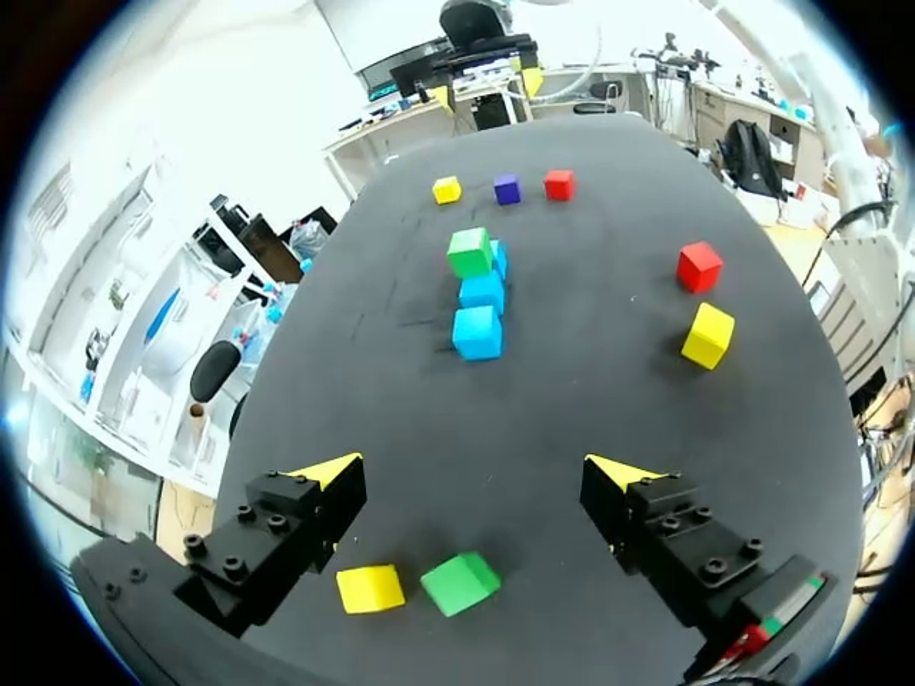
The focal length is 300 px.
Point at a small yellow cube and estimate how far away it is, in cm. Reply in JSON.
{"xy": [446, 189], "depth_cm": 39.7}
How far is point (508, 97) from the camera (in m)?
1.66
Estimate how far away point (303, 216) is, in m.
1.80
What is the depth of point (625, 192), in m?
0.32
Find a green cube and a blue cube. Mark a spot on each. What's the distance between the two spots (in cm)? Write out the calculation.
Green cube: pixel (468, 250), depth ≈ 23.2 cm
Blue cube: pixel (475, 335), depth ≈ 22.0 cm
Offset across the image ≈ 6.9 cm
Depth offset = 23.2 − 22.0 = 1.2 cm
Straight-line distance = √(offset across the image² + depth offset²) = √(6.9² + 1.2²) = 7.0 cm
